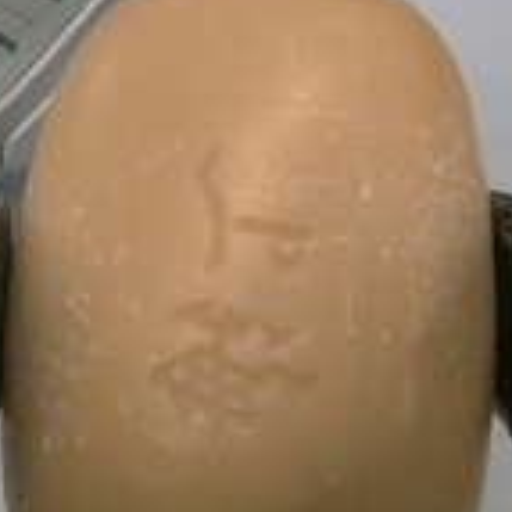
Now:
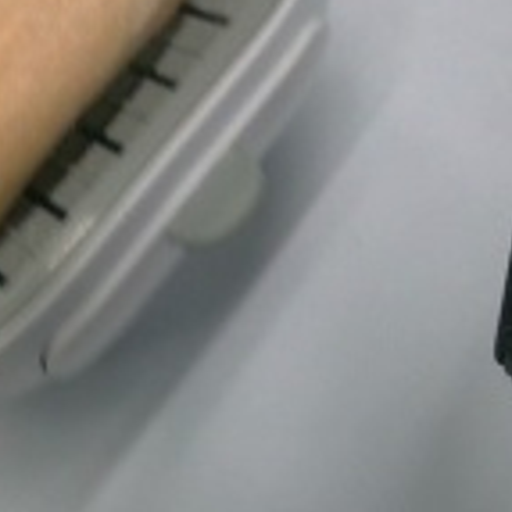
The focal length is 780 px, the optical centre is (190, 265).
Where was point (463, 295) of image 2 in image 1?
hidden
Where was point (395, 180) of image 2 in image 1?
hidden
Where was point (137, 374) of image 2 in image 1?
hidden
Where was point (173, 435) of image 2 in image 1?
hidden
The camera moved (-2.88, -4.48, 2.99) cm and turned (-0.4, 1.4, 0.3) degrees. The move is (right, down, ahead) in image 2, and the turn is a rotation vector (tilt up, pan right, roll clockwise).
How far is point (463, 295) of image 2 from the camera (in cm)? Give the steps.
Same point in image 1: hidden, so can't triangulate
Estimated depth ≈ 18.3 cm
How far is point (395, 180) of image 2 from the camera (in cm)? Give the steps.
Same point in image 1: hidden, so can't triangulate
Estimated depth ≈ 19.0 cm
